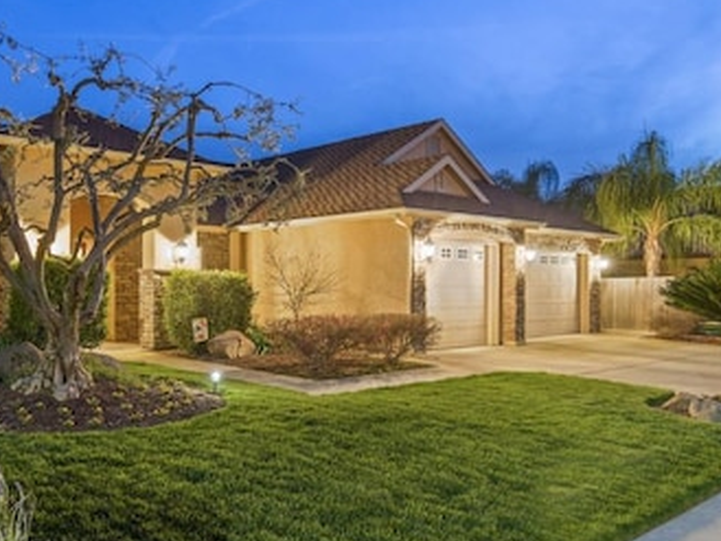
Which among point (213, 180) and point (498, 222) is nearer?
point (213, 180)

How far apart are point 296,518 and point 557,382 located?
7756mm

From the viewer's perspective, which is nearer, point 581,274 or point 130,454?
point 130,454

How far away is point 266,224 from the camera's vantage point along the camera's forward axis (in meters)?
16.7

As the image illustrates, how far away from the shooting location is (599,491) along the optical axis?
19.1ft

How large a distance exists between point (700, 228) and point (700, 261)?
4.42 meters

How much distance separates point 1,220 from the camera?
8.28 meters

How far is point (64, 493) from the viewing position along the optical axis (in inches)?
190

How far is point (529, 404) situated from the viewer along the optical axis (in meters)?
9.49

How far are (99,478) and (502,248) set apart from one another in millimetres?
14864

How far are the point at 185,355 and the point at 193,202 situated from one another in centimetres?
548

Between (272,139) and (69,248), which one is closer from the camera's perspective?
(272,139)

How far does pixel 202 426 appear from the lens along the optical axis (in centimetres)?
729

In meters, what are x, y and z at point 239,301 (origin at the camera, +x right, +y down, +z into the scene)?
(-2.63, 0.67, 14.89)

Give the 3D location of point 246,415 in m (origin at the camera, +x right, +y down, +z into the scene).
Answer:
(-1.33, 1.67, 7.94)

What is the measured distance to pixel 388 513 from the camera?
4986 mm

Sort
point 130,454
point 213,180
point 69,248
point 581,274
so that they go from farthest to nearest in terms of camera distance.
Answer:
point 581,274 > point 69,248 > point 213,180 > point 130,454

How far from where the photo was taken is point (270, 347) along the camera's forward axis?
48.8 feet

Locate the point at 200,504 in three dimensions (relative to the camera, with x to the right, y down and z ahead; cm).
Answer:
(-114, 166, 481)

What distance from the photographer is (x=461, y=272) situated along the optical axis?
17.7 meters

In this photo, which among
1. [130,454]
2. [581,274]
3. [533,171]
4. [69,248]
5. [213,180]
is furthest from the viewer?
[533,171]

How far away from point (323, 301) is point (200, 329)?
3923 millimetres

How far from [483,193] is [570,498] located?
1449 centimetres
